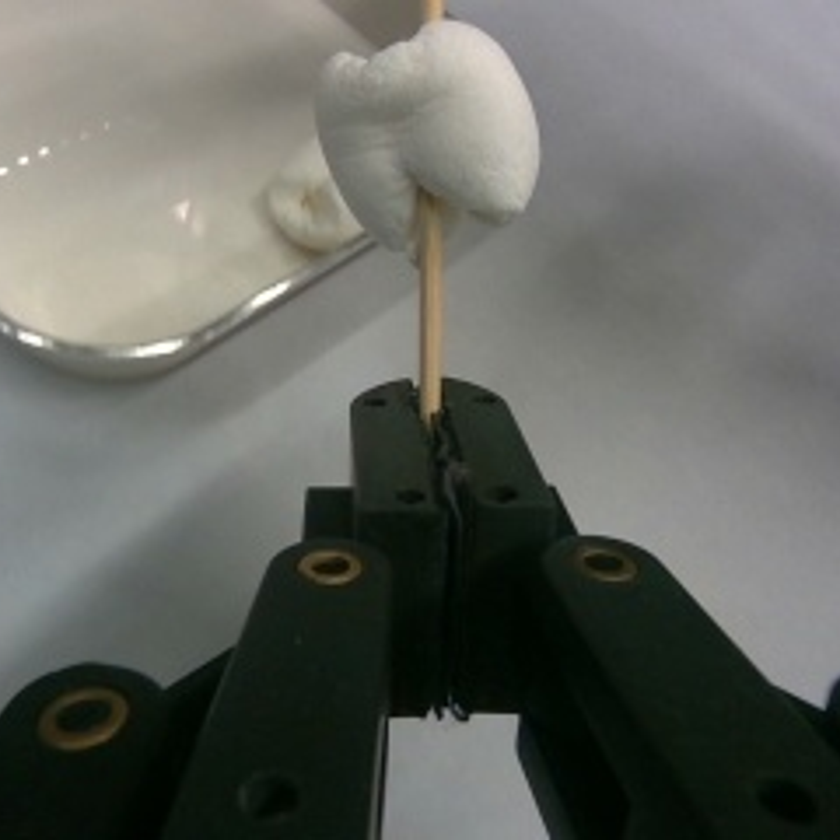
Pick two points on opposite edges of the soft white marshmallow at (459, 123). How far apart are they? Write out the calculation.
Actual size ~ 2.7 cm
Edge pixels: (329, 167), (531, 100)
Apparent size = sqrt((531 - 329)**2 + (167 - 100)**2) = 213 px
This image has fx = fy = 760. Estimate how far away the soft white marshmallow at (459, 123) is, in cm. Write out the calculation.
Distance from the camera = focal length * actual size / apparent size = 760 * 2.7 / 213 = 9.6 cm
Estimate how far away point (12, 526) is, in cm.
13.1
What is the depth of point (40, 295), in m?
0.153
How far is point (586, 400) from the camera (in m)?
0.177
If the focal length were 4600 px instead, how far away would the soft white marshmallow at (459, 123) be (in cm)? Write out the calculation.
Distance from the camera = focal length * actual size / apparent size = 4600 * 2.7 / 213 = 58.3 cm
